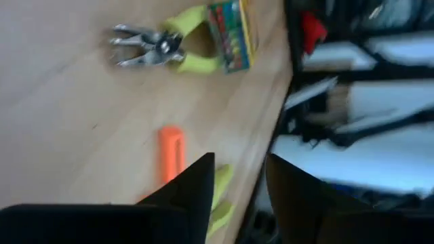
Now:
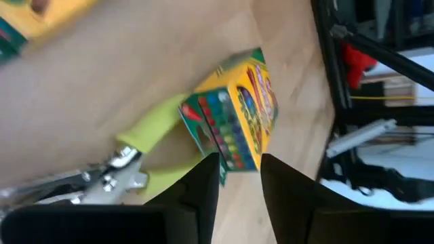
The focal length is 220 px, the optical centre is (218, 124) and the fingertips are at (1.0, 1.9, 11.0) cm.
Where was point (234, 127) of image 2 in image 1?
[240, 32]
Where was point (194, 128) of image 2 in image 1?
[213, 30]
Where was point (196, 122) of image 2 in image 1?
[213, 25]
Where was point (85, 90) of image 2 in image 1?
out of view
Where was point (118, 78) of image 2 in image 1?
out of view
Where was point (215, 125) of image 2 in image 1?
[226, 30]
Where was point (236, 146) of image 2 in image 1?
[239, 47]
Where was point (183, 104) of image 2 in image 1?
[208, 8]
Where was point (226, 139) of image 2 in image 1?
[233, 42]
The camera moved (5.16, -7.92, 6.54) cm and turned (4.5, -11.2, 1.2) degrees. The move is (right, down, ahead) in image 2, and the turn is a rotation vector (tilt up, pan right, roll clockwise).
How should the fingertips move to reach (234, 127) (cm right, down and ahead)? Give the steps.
In image 1: (240, 32)
Lens distortion: small
Without the rotation = (240, 32) rotated by (-4.5, 11.2, -1.2) degrees = (282, 48)
Disparity in y = 48 − 127 = -79 px
Pixels from centre = 48 − 124 = -76 px
Depth = (focal length × move down − pixels from centre × move ahead) / disparity = (220 × (-7.92) − (-76) × 6.54) / (-79) = (-1742.4 − (-497.04)) / (-79) = -1245.36 / (-79) = 15.8 cm
Right of the camera = (x − centre x) × depth / focal length = (234 − 218) × 15.8 / 220 = 1.1 cm
Down from the camera = (y − centre y) × depth / focal length = (127 − 124) × 15.8 / 220 = 0.2 cm
Offset = (right, down, depth) − fingertips = (1.1, 0.2, 15.8) − (1.0, 1.9, 11.0) = (0.1, -1.7, 4.8) cm
Would closing now pinch that exact spot? no
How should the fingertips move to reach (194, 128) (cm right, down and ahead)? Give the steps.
In image 1: (213, 30)
Lens distortion: small
Without the rotation = (213, 30) rotated by (-4.5, 11.2, -1.2) degrees = (254, 48)
Disparity in y = 48 − 128 = -80 px
Pixels from centre = 48 − 124 = -76 px
Depth = (focal length × move down − pixels from centre × move ahead) / disparity = (220 × (-7.92) − (-76) × 6.54) / (-80) = (-1742.4 − (-497.04)) / (-80) = -1245.36 / (-80) = 15.6 cm
Right of the camera = (x − centre x) × depth / focal length = (194 − 218) × 15.6 / 220 = -1.7 cm
Down from the camera = (y − centre y) × depth / focal length = (128 − 124) × 15.6 / 220 = 0.3 cm
Offset = (right, down, depth) − fingertips = (-1.7, 0.3, 15.6) − (1.0, 1.9, 11.0) = (-2.7, -1.6, 4.6) cm
Would closing now pinch that exact spot? no
